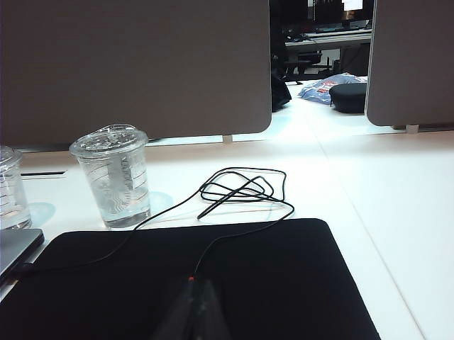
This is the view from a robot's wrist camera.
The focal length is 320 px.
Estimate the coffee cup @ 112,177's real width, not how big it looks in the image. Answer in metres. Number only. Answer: 0.076
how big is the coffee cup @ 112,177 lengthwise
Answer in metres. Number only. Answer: 0.137
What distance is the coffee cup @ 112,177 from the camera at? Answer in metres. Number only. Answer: 0.400
